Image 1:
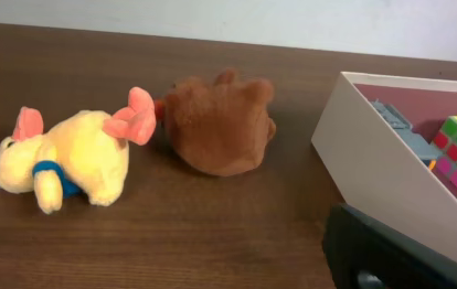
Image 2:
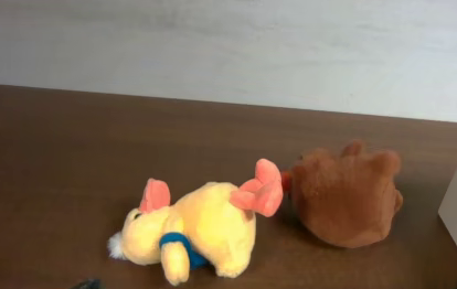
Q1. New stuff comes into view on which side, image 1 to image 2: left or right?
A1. Left

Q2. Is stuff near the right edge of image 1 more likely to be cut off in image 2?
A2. Yes

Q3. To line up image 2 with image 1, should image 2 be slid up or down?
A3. Up

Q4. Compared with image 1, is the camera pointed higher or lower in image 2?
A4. Higher

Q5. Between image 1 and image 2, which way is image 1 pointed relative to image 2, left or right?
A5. Right

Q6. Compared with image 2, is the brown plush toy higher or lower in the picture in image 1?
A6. Higher

